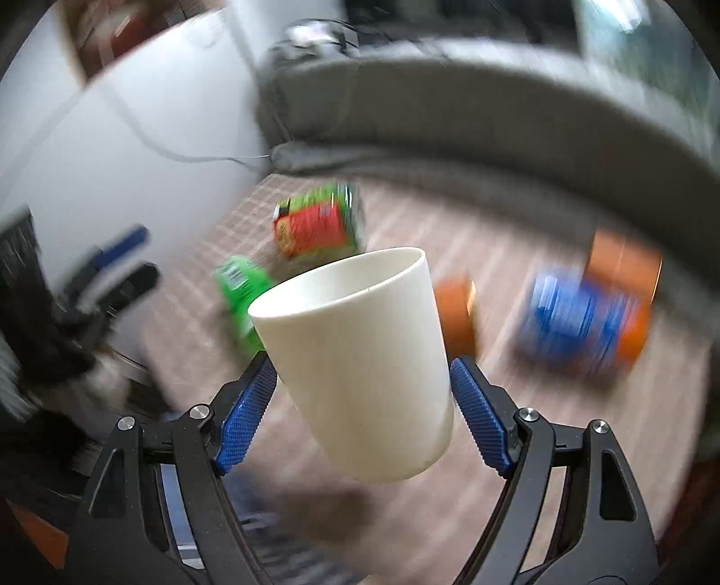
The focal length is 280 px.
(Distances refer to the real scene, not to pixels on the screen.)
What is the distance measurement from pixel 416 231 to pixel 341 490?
303 mm

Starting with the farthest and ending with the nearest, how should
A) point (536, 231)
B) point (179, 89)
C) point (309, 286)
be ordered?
point (179, 89) → point (536, 231) → point (309, 286)

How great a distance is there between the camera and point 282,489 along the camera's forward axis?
200 mm

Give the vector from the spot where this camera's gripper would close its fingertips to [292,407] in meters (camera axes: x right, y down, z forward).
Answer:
(-0.069, 0.084, 0.121)

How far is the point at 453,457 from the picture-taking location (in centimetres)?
19.2

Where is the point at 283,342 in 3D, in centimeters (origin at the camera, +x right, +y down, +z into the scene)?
(-2.4, 1.8, 8.2)

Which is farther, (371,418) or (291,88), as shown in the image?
(291,88)

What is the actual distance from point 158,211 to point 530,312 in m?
0.595

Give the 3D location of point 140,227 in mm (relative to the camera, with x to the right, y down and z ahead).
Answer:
(-206, -53, 194)

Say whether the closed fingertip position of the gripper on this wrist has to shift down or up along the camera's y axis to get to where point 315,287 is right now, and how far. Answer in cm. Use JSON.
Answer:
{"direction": "up", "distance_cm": 3.5}

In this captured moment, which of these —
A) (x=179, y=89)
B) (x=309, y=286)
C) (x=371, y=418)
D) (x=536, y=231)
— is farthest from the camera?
(x=179, y=89)

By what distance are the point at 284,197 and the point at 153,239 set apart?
28.2 cm

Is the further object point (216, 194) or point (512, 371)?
point (216, 194)

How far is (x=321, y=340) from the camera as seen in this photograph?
0.254ft

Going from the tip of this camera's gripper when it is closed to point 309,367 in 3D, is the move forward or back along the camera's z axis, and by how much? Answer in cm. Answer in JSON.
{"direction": "back", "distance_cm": 4.6}

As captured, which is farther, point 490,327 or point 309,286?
point 490,327

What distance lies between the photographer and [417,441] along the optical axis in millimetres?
94

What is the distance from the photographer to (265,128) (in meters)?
0.524

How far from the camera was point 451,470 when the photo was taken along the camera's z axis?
18.5cm

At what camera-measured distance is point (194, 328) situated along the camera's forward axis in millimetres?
338

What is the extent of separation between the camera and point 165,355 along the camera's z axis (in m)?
0.323

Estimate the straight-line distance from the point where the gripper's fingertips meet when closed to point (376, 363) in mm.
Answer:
50

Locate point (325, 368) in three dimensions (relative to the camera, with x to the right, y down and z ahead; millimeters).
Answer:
(-11, 25, 81)

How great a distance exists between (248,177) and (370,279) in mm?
543

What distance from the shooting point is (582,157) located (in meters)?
0.212

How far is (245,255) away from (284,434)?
26.9cm

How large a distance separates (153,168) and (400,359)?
54.2cm
